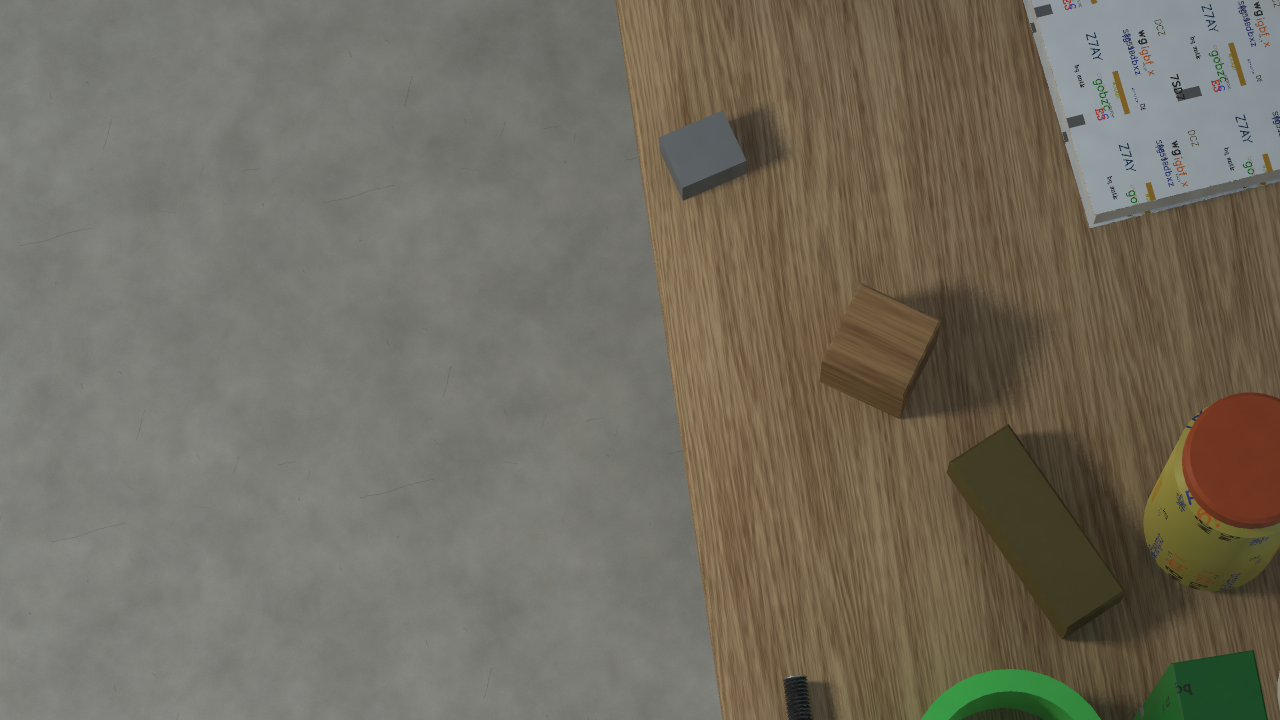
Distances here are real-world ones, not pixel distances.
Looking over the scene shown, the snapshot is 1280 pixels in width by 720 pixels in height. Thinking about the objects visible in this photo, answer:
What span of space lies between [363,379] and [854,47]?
3.107 ft

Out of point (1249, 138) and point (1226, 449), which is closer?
point (1226, 449)

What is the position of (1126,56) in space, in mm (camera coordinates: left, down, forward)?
(-239, -149, 1859)

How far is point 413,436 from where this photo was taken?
108.45 inches

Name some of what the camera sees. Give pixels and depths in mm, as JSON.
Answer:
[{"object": "block", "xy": [1035, 531], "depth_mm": 1798}]

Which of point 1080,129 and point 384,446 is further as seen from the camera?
point 384,446

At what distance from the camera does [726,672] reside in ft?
5.935

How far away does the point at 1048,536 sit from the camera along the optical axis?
70.74 inches

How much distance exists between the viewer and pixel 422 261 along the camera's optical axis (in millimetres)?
2788

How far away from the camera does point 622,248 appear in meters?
2.788

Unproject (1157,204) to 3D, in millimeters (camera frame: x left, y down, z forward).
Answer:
(-254, -76, 1855)

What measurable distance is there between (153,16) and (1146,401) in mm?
1205

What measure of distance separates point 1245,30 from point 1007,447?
0.244 m

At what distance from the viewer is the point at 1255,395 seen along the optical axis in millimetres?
1684

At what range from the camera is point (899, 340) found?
5.920 feet

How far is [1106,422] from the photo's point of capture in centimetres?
183.7

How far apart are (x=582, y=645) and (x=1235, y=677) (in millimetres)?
1138

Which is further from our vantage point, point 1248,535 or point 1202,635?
point 1202,635
